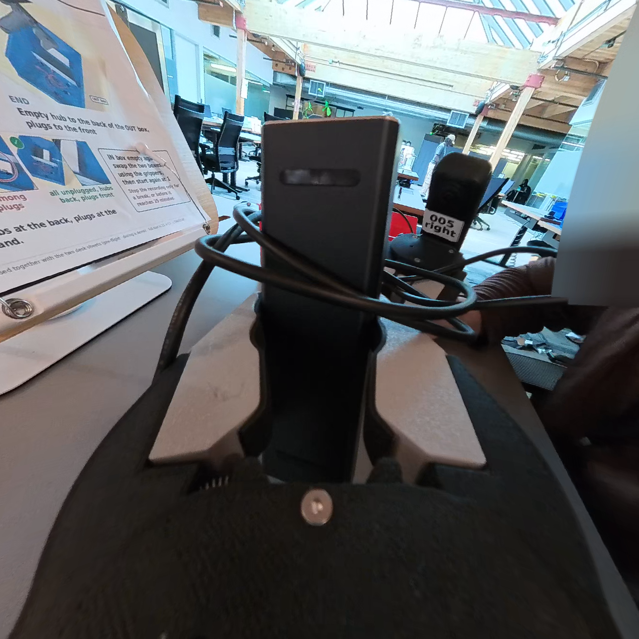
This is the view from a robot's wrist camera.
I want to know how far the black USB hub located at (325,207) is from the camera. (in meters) The black USB hub located at (325,207) lies at roughly 0.093 m from the camera.
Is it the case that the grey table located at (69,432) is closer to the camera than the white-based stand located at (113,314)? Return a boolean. True
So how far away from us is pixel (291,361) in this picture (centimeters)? The z-distance from the camera to pixel (291,361) is 11.9 cm.
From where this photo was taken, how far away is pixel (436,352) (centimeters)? In this image, the depth of pixel (436,352) is roughly 9.2 cm.
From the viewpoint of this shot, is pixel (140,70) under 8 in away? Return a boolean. False
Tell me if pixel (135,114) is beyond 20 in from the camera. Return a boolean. False
